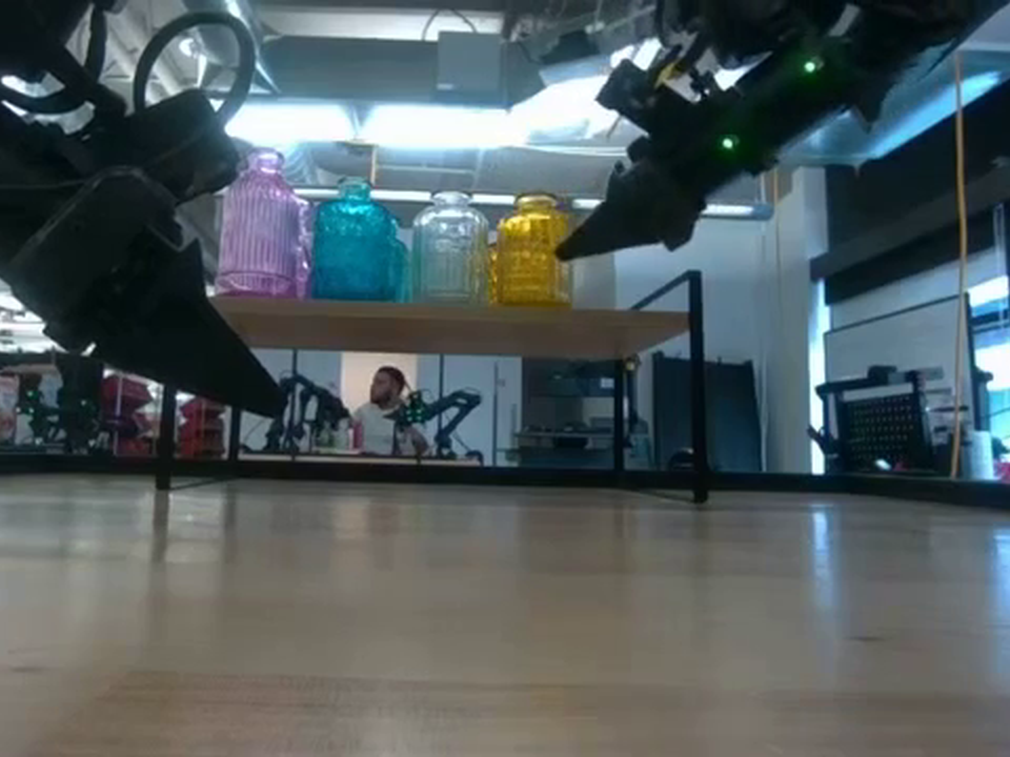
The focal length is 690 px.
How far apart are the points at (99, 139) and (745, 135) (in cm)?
36.9
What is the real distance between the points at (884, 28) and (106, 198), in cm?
44.1
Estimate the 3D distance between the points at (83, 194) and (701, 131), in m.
0.378
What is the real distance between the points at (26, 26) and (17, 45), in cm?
0.8
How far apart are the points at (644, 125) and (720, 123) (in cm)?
4.6
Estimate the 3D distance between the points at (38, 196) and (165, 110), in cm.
6.0
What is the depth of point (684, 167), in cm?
44.8
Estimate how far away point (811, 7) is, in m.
0.433
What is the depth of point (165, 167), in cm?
28.0
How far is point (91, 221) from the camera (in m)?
0.208
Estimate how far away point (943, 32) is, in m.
0.392
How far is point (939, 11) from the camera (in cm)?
38.8
